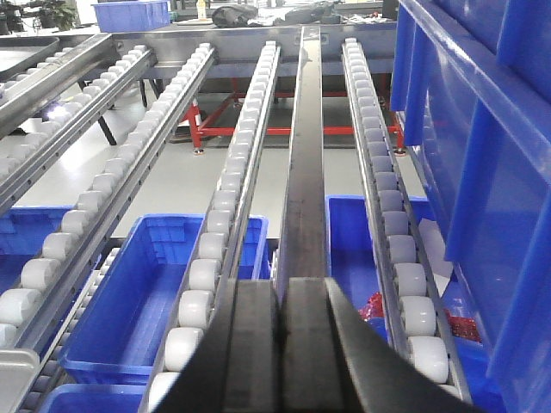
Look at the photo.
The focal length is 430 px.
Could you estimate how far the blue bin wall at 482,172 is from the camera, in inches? 11.3 in or so.
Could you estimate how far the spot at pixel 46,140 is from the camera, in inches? 25.0 in or so.
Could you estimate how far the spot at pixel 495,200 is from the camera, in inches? 10.8 in or so.
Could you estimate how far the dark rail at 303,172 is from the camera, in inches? 18.0 in or so.
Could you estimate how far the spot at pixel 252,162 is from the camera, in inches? 22.4 in or so.
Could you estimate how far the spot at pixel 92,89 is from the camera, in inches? 31.3 in or so.
